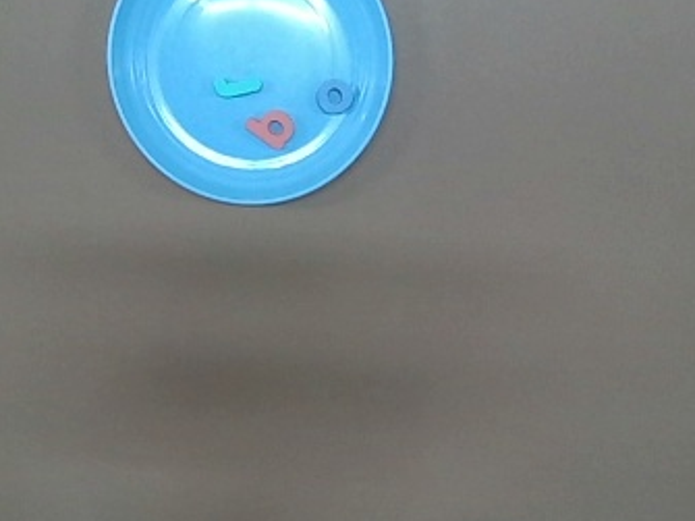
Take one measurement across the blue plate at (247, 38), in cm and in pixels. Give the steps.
True span ~ 19.6 cm
Edges: (108, 59), (391, 59)
Span in the image = 391 - 108 = 283 px
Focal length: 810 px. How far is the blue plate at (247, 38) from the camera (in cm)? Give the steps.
Depth = focal length * true span / span in the image = 810 * 19.6 / 283 = 56.1 cm
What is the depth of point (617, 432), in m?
0.644
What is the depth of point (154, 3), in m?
0.557
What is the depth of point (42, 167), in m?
0.595
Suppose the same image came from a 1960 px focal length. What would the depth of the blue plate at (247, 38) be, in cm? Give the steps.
Depth = focal length * true span / span in the image = 1960 * 19.6 / 283 = 135.7 cm
